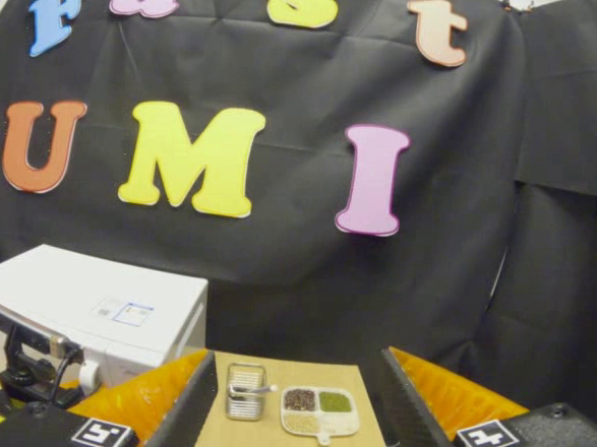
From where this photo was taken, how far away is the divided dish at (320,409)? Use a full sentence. The divided dish at (320,409) is at a depth of 531 millimetres.
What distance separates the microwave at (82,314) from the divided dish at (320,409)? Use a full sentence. Taking depth into account, the microwave at (82,314) and the divided dish at (320,409) are 467 millimetres apart.
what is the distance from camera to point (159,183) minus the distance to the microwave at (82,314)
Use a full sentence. Point (159,183) sits deeper in the scene than the microwave at (82,314), by 399 millimetres.
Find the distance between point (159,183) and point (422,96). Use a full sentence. Measured in 3D, the distance from point (159,183) to point (422,96) is 742 millimetres.
